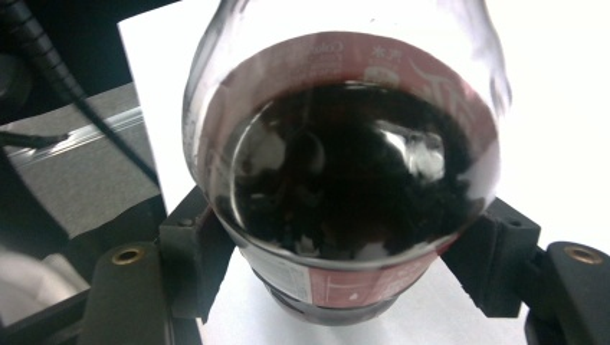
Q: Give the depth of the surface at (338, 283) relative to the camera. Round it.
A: 6 cm
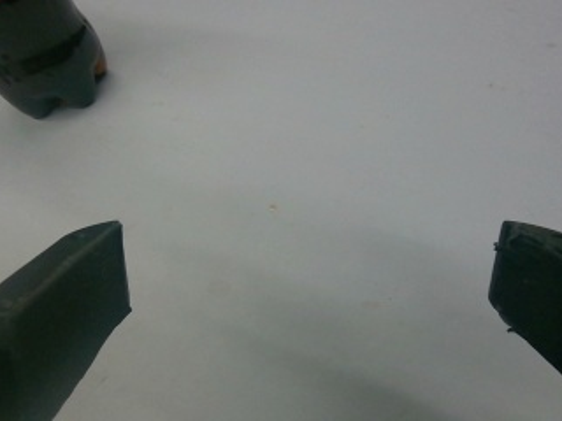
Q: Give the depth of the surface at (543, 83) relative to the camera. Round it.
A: 21 cm
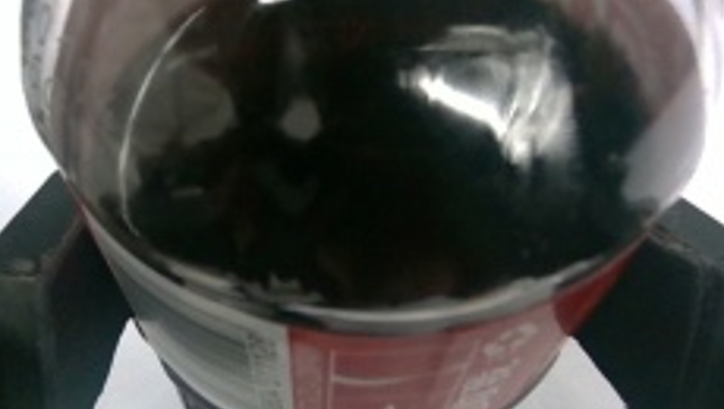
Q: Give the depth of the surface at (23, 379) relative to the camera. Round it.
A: 7 cm
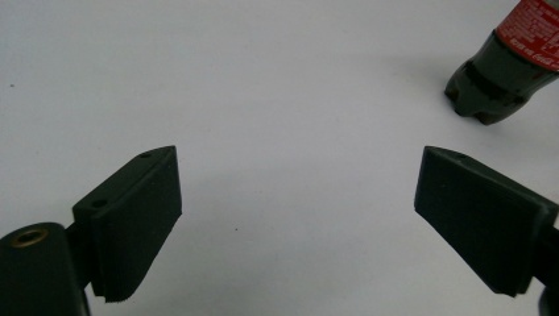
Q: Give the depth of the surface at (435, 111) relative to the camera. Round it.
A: 26 cm
